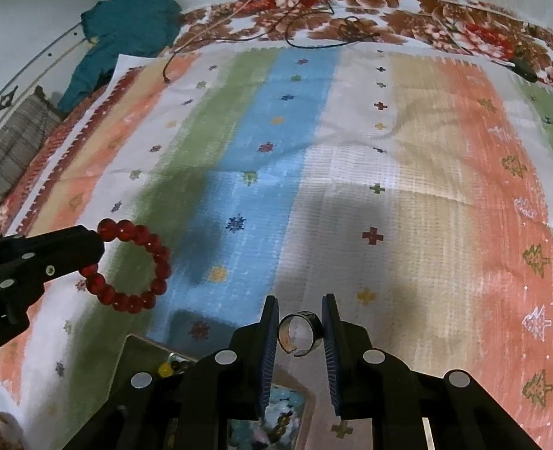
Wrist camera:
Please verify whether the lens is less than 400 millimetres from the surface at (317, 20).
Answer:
no
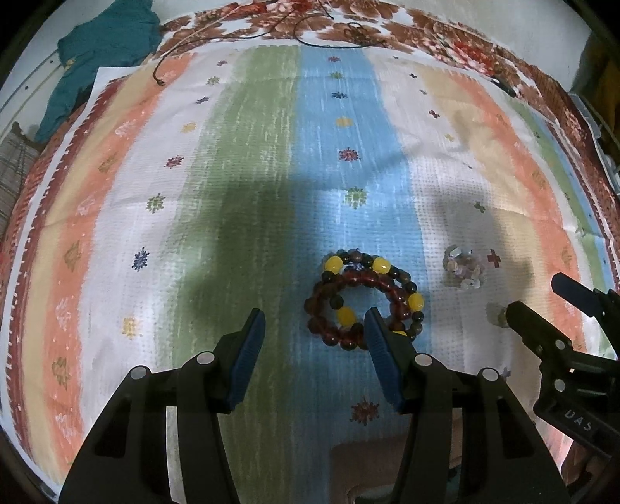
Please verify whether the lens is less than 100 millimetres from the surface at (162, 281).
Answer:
no
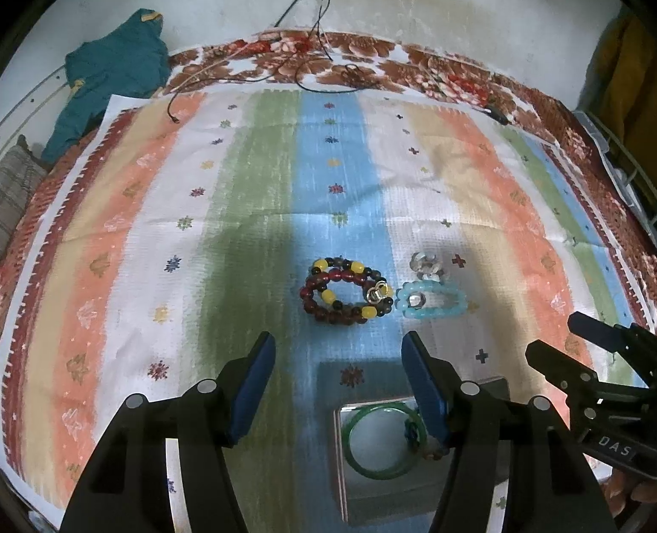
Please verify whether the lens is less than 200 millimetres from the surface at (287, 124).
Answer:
no
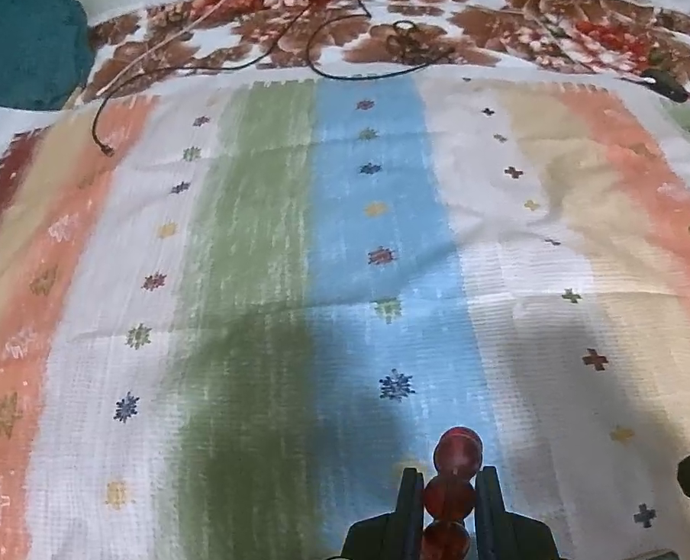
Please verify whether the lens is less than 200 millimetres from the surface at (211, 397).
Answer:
no
